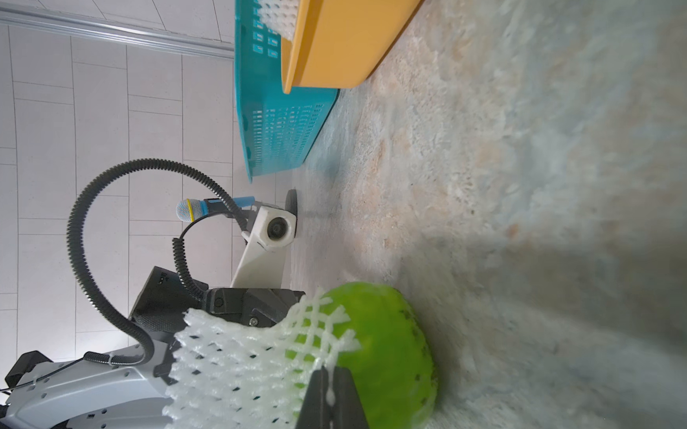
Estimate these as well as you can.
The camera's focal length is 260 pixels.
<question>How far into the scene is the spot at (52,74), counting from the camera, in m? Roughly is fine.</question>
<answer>Close to 0.64 meters.</answer>
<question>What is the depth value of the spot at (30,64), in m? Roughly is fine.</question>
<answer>That's 0.63 meters.</answer>
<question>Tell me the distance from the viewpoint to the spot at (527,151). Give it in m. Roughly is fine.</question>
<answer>It's roughly 0.09 meters from the lens.</answer>
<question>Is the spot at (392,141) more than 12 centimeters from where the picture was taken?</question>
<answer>Yes.</answer>
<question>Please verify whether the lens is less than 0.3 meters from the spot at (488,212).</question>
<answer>Yes.</answer>
